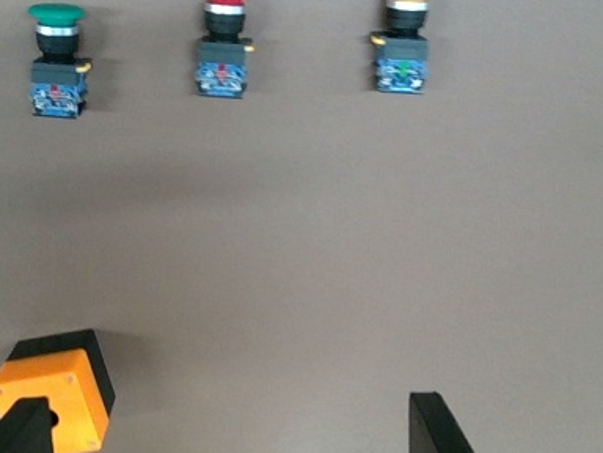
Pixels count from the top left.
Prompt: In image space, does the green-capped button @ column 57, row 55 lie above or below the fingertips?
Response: above

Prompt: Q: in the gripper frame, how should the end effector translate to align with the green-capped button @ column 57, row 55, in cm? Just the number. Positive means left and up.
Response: [+13.7, +11.8]

